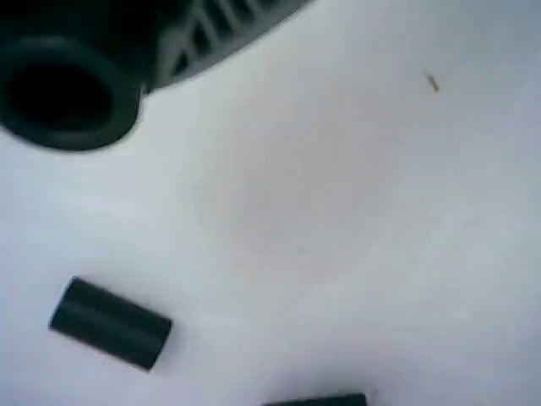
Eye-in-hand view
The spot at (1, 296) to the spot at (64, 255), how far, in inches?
I get 1.6 inches.

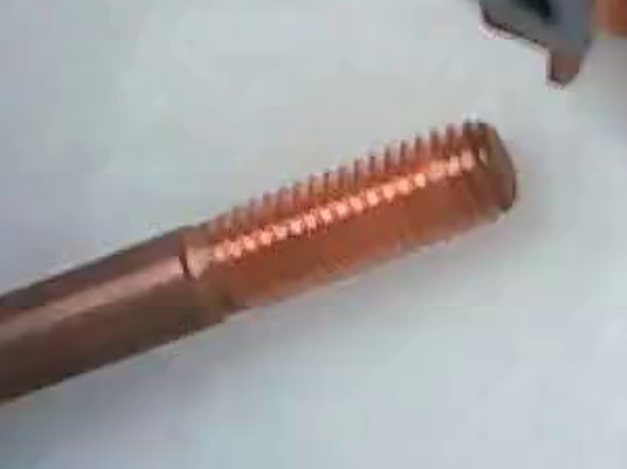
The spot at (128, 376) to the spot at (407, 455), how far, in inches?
I get 1.9 inches.

